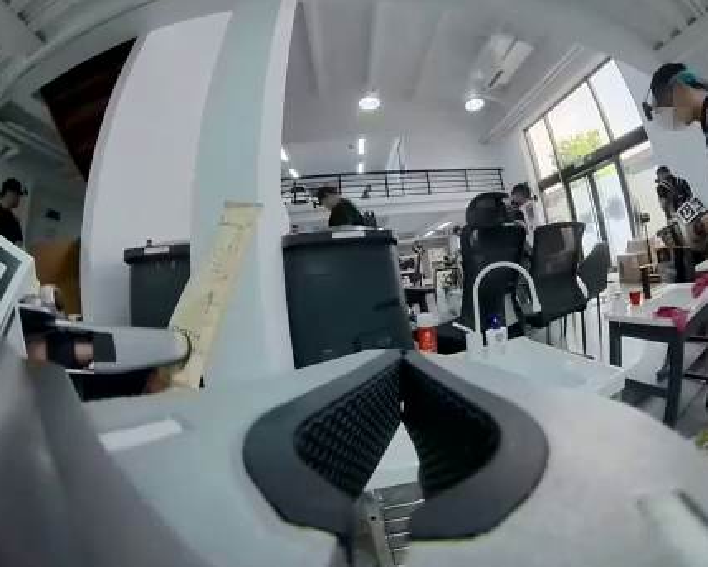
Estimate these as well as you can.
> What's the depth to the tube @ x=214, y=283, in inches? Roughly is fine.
About 9 in from the camera.
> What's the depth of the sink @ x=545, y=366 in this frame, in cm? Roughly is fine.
Approximately 63 cm.
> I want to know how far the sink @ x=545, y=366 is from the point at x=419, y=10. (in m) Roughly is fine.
About 5.15 m.
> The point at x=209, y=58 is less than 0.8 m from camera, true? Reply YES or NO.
NO
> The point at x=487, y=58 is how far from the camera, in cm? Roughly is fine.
Maybe 313 cm.
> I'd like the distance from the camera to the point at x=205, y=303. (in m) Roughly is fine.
That's 0.22 m.
